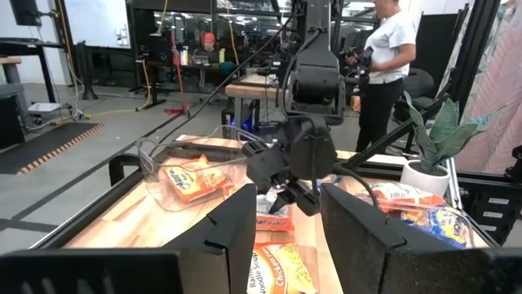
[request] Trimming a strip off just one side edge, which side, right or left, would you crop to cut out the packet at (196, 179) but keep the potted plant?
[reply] left
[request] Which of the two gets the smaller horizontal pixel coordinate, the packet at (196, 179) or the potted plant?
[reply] the packet
